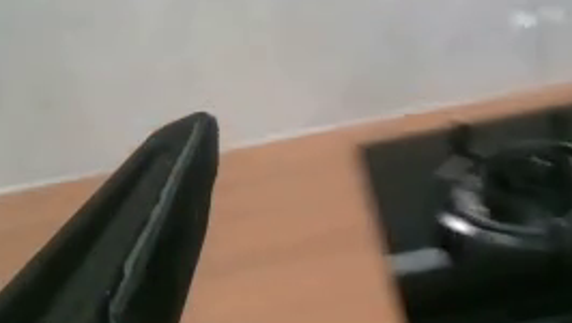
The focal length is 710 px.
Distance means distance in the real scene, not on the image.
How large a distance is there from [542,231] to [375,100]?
35.9 cm

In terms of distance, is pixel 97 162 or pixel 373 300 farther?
pixel 97 162

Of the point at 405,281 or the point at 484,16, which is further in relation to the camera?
the point at 484,16

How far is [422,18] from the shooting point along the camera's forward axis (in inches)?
34.99

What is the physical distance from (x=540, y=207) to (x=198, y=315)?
1.141 feet

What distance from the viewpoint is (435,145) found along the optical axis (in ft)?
2.755

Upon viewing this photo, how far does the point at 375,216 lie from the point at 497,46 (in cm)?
33.5

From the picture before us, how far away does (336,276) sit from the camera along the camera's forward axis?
67.3cm

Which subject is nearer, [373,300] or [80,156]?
[373,300]

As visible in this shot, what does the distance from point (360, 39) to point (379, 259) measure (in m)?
0.337

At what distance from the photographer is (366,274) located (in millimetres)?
664

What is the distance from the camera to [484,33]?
90.2 cm

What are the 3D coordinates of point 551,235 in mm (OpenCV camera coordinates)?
(255, 73, 641)

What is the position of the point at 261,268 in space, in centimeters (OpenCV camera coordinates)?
(-2.1, 10.6, 71.7)

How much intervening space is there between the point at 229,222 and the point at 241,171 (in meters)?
0.113

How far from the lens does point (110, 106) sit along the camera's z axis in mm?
940

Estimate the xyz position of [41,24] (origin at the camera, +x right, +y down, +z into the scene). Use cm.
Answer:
(-27.6, -15.9, 88.5)

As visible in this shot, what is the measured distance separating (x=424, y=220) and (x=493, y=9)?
340 mm

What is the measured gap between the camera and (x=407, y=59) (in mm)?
919

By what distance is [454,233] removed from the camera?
2.240 ft

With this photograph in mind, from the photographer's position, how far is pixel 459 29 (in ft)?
2.951
